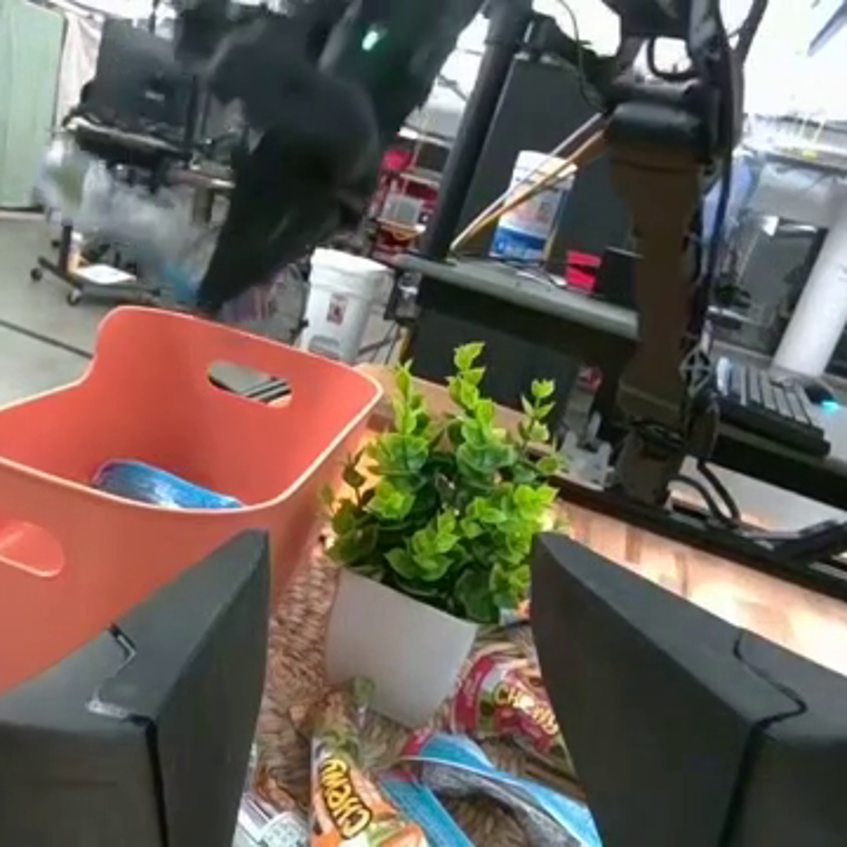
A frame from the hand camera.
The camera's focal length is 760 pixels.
the plant less than 10 cm from the end effector fingertips Answer: no
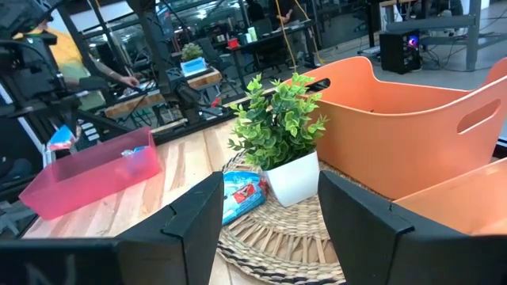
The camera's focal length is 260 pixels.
the plant at <277, 134> less than 10 cm from the end effector fingertips Answer: no
